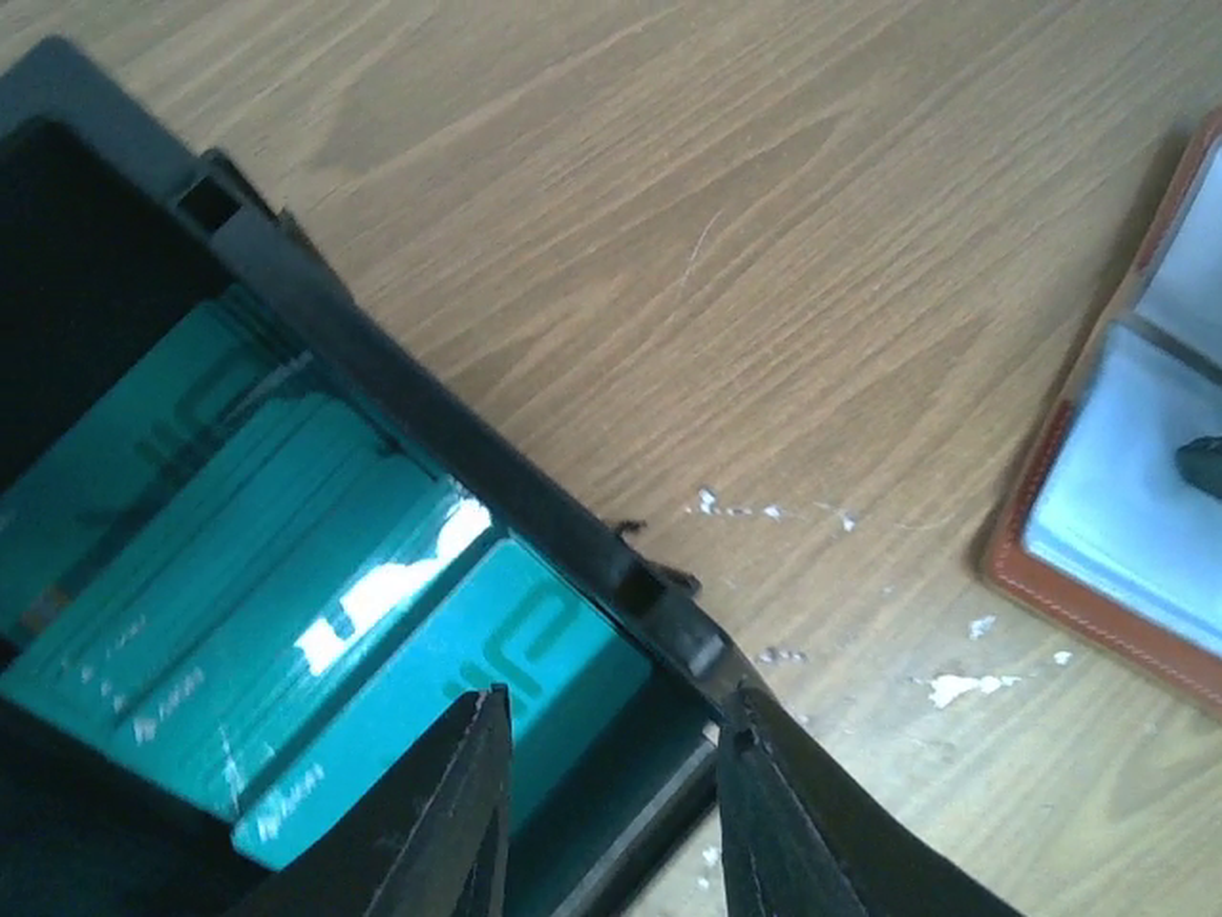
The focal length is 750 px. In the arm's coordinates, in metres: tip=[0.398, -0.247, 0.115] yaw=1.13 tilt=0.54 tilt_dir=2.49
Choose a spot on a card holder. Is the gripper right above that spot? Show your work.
Card holder: at (1138, 524)
Going straight down, the gripper lands at: (570, 642)
Error right in the picture ≈ 0.160 m
Error up in the picture ≈ 0.026 m
Picture right, in the arm's axes = (cos(yaw), sin(yaw)) = (cos(1.13), sin(1.13)) = (0.427, 0.904)
Picture up, in the arm's axes = (-sin(yaw), cos(yaw)) = (-0.904, 0.427)
Move = error right × picture right + error up × picture up = 0.160 × (0.427, 0.904) + 0.026 × (-0.904, 0.427) = (0.045, 0.156) m
New position = tip + move = (0.398, -0.247) + (0.045, 0.156) = (0.443, -0.091) m
Distance to move = √(0.045² + 0.156²) = 0.162 m
Lined up (within 0.02 m)? 0.162 ≥ 0.02, so no
